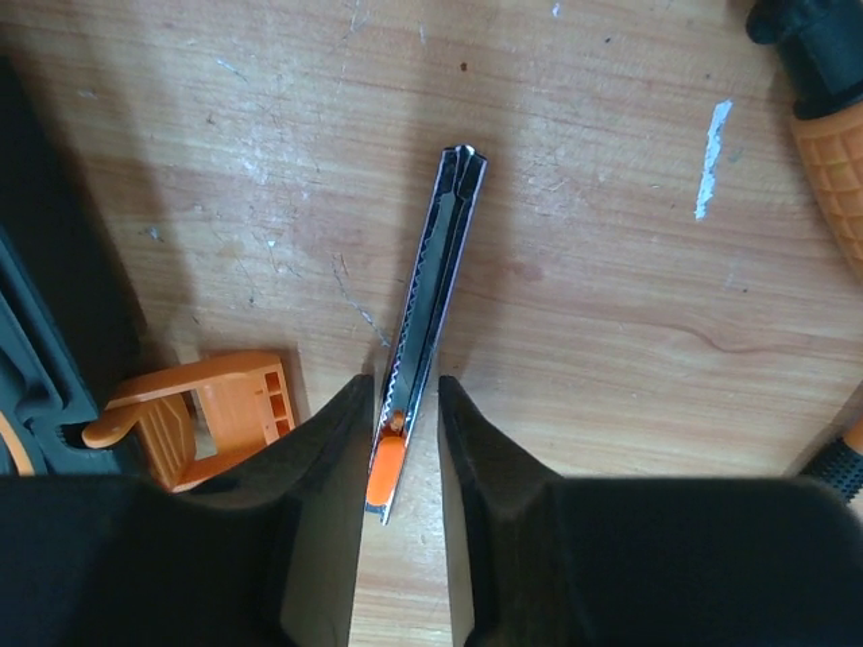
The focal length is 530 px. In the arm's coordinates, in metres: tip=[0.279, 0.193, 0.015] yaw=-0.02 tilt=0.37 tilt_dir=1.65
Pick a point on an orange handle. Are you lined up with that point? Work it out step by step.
Orange handle: pixel (828, 140)
Where the gripper would land: (404, 388)
Gap right in the picture ~ 0.083 m
Gap up in the picture ~ 0.072 m
Picture right, in the arm's axes = (cos(yaw), sin(yaw)) = (cos(-0.02), sin(-0.02)) = (1.000, -0.020)
Picture up, in the arm's axes = (-sin(yaw), cos(yaw)) = (0.020, 1.000)
Move = gap right * picture right + gap up * picture up = 0.083 * (1.000, -0.020) + 0.072 * (0.020, 1.000) = (0.084, 0.070) m
New position = tip + move = (0.279, 0.193) + (0.084, 0.070) = (0.363, 0.263) m
Length of the move = sqrt(0.084**2 + 0.070**2) = 0.109 m
Lined up (within 0.02 m)? 0.109 >= 0.02, so no
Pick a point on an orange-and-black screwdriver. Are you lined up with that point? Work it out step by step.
Orange-and-black screwdriver: pixel (816, 34)
Where the gripper would land: (404, 388)
Gap right in the picture ~ 0.074 m
Gap up in the picture ~ 0.090 m
Picture right, in the arm's axes = (cos(yaw), sin(yaw)) = (cos(-0.02), sin(-0.02)) = (1.000, -0.020)
Picture up, in the arm's axes = (-sin(yaw), cos(yaw)) = (0.020, 1.000)
Move = gap right * picture right + gap up * picture up = 0.074 * (1.000, -0.020) + 0.090 * (0.020, 1.000) = (0.076, 0.089) m
New position = tip + move = (0.279, 0.193) + (0.076, 0.089) = (0.355, 0.282) m
Length of the move = sqrt(0.076**2 + 0.089**2) = 0.117 m
Lined up (within 0.02 m)? 0.117 >= 0.02, so no
